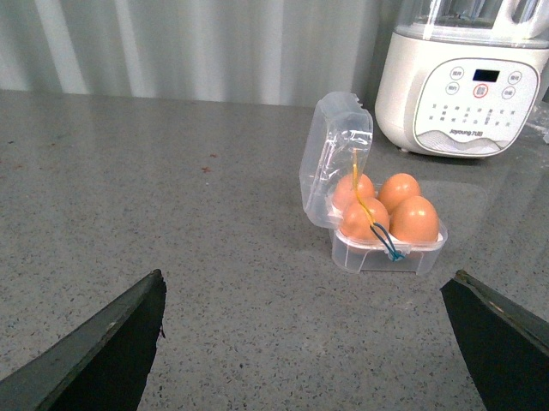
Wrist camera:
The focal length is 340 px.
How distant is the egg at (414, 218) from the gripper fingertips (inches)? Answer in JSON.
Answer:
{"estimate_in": 9}
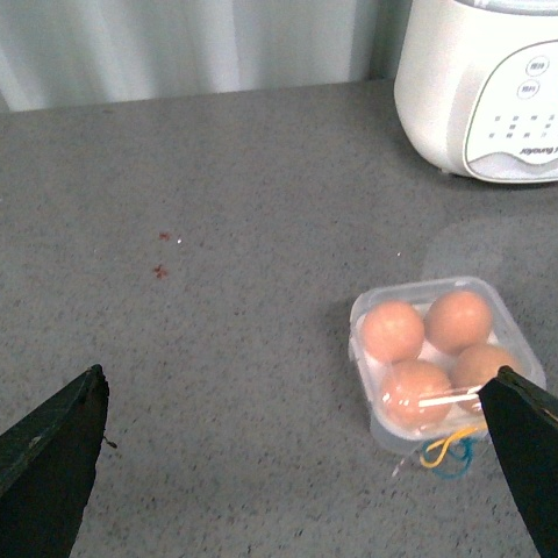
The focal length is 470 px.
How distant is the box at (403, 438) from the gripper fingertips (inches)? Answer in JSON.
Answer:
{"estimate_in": 8}
